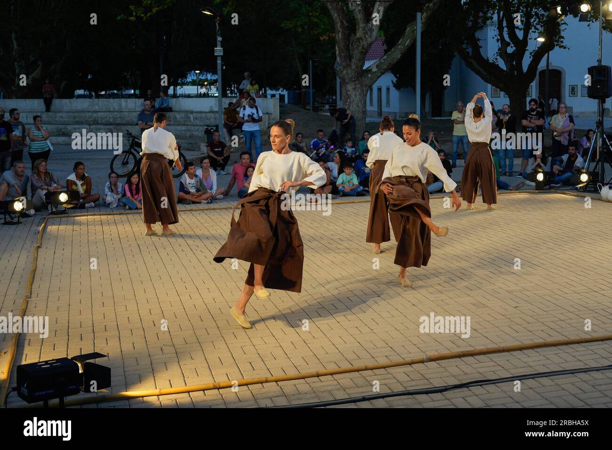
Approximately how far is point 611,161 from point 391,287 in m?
11.8

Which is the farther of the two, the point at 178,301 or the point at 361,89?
the point at 361,89

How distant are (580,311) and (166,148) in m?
6.90

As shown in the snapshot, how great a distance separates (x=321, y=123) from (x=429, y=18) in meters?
7.23

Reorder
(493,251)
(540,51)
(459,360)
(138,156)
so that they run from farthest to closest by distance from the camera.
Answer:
(540,51), (138,156), (493,251), (459,360)

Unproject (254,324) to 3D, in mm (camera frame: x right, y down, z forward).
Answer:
(-488, 946, 7926)

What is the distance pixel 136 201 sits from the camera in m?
16.0

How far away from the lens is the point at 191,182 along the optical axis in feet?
55.3

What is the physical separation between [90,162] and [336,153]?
33.8 ft

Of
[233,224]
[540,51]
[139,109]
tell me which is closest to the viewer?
[233,224]

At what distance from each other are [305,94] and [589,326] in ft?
200

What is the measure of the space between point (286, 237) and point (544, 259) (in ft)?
14.4

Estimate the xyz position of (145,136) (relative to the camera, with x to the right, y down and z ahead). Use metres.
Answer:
(-2.44, -1.34, 12.63)

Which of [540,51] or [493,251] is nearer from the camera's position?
[493,251]

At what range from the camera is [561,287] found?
9.12m

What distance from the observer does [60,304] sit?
8.78m

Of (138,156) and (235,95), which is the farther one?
(235,95)

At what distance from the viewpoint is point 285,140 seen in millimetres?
7840

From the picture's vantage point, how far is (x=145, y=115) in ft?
75.3

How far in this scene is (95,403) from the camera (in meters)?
5.82

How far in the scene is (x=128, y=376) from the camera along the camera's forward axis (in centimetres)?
637

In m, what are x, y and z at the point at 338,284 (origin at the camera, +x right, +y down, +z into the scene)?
(0.38, 0.68, 9.60)

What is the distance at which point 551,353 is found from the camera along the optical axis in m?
6.81
